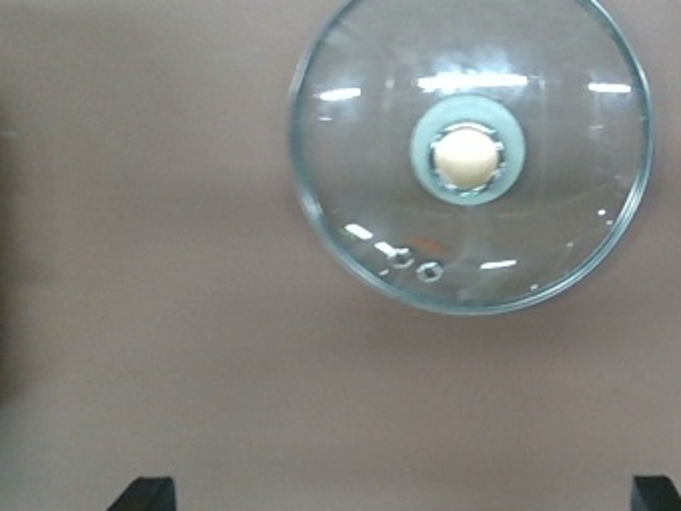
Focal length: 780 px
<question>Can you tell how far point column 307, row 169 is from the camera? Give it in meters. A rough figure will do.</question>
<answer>0.53 meters</answer>
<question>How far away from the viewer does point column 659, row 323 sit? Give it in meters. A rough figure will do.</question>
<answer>0.52 meters</answer>
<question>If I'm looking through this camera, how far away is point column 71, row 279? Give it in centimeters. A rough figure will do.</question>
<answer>58 centimeters</answer>
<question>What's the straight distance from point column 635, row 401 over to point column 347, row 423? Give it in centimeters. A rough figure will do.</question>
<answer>21 centimeters</answer>
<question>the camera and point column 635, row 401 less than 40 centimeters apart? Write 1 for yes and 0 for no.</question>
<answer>0</answer>
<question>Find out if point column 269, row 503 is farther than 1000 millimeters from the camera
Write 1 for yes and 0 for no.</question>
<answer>0</answer>
